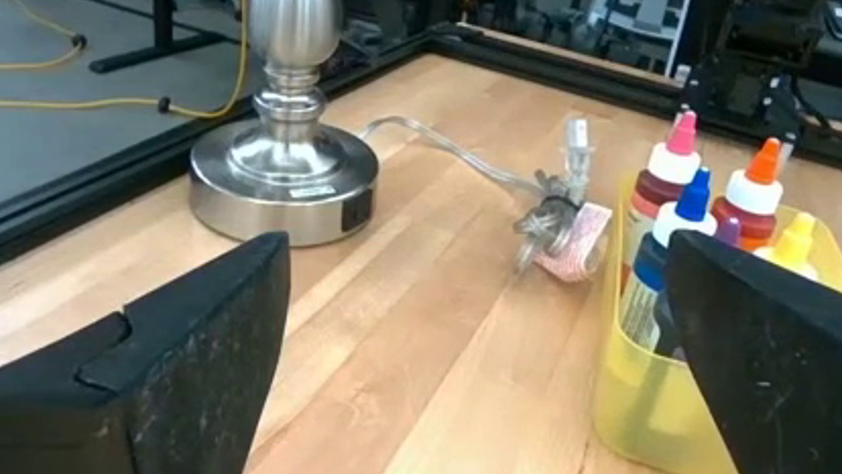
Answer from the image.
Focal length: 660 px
The small yellow bottle seen at (790, 247) is positioned to the gripper's right.
The yellow tray seen at (653, 426) is positioned to the gripper's right.
Measured from the camera, the yellow tray seen at (653, 426) is 27.4 centimetres away.
The approach depth from the fingertips to the small yellow bottle seen at (790, 247) is about 25.1 centimetres.
